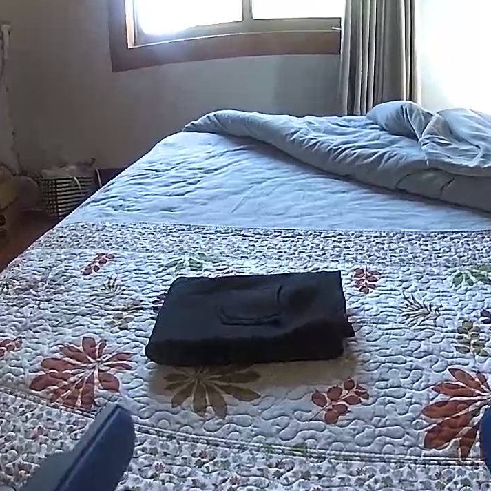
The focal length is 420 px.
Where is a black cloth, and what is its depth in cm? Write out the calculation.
Location: (279, 317)
Opposite edges: (156, 323), (346, 315)
Apparent span = sqrt((346 - 156)**2 + (323 - 315)**2) = 190 px
Real span ~ 30.9 cm
Distance = focal length * real span / apparent span = 420 * 30.9 / 190 = 68.3 cm
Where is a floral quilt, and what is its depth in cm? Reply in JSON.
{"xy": [348, 461], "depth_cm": 50.6}
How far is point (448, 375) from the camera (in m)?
0.611
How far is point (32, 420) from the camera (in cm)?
52.2
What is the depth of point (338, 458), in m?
0.510
